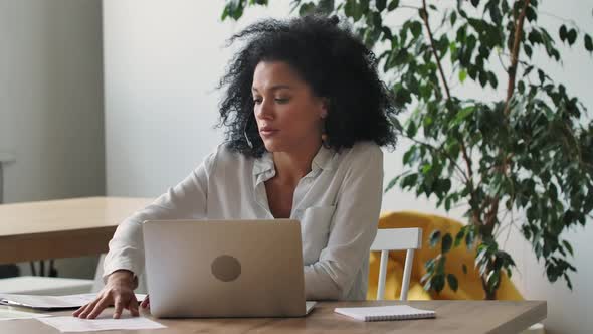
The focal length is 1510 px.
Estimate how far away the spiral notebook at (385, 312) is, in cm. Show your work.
Opposite edges: (343, 315), (433, 310)
Actual size ≈ 18.9 cm
Apparent size = √((433 − 343)² + (315 − 310)²) = 90 px
Distance from the camera = focal length × actual size / apparent size = 1510 × 18.9 / 90 = 317.1 cm
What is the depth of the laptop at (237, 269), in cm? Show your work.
Opposite edges: (144, 269), (303, 268)
Actual size ≈ 33.0 cm
Apparent size = √((303 − 144)² + (269 − 268)²) = 159 px
Distance from the camera = focal length × actual size / apparent size = 1510 × 33.0 / 159 = 313.4 cm
